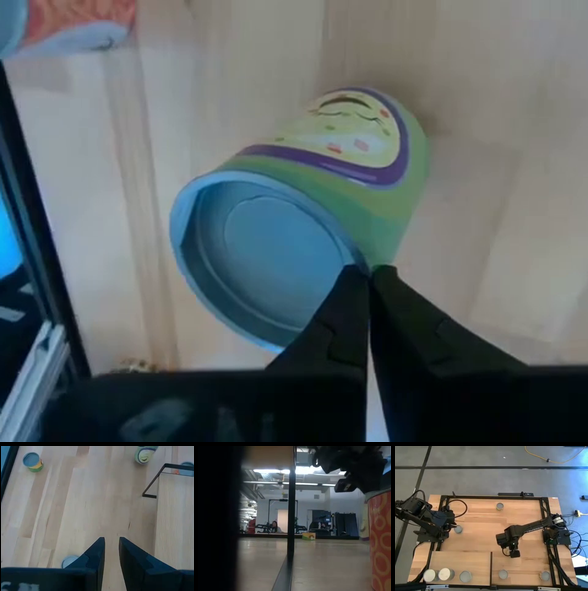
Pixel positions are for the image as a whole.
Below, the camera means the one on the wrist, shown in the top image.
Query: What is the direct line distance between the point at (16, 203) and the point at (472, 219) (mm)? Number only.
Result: 291
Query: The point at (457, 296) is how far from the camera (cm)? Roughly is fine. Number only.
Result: 20
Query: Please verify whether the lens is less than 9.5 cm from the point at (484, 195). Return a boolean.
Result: false
